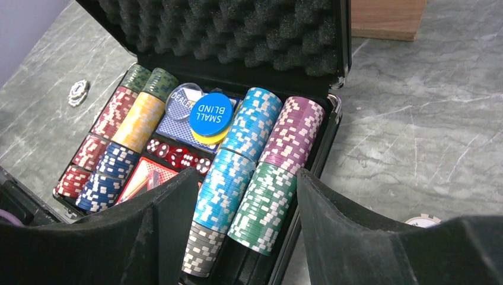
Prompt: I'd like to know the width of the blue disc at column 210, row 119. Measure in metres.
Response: Roughly 0.049 meters.

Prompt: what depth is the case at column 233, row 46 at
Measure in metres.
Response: It's 0.259 meters away.

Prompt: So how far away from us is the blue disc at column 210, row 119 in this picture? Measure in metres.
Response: That's 0.267 meters.

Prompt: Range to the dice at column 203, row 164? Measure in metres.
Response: Its depth is about 0.263 meters.

